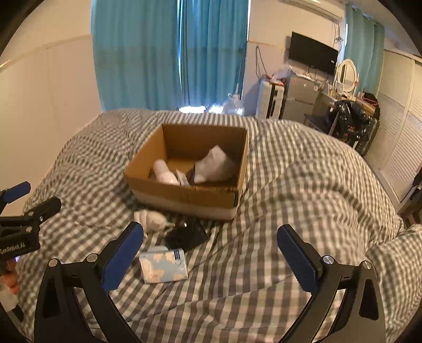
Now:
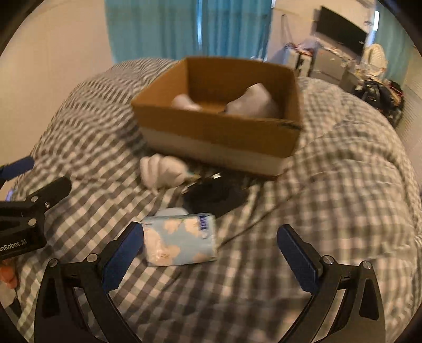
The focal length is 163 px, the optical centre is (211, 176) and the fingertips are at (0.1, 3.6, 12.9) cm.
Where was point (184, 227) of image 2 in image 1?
[165, 257]
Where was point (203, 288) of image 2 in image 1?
[180, 295]
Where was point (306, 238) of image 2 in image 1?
[240, 262]
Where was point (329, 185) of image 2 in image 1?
[265, 225]
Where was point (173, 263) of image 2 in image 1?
[161, 280]
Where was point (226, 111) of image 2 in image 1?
[194, 170]
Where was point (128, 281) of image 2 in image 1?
[131, 293]
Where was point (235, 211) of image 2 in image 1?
[201, 246]
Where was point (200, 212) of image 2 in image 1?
[176, 248]
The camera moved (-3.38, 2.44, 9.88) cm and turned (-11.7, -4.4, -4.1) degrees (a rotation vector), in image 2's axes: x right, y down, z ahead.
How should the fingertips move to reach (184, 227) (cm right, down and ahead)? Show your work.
Same point in image 1: (165, 257)
Lens distortion: too large to triangulate
Depth ≈ 15.5 cm
Right of the camera ≈ -2.7 cm
Down from the camera ≈ 5.0 cm
Offset = (right, down, depth) - fingertips = (-2.7, 5.0, 15.5) - (0.1, 3.6, 12.9) = (-2.8, 1.4, 2.6) cm
Is that point where the fingertips would close? no
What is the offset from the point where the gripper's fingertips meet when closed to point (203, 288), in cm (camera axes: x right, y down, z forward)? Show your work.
Same point in image 1: (180, 295)
Lens distortion: too large to triangulate
Depth ≈ 13.2 cm
Right of the camera ≈ -0.7 cm
Down from the camera ≈ 10.9 cm
Offset = (right, down, depth) - fingertips = (-0.7, 10.9, 13.2) - (0.1, 3.6, 12.9) = (-0.8, 7.3, 0.3) cm
Is that point where the fingertips would close? no
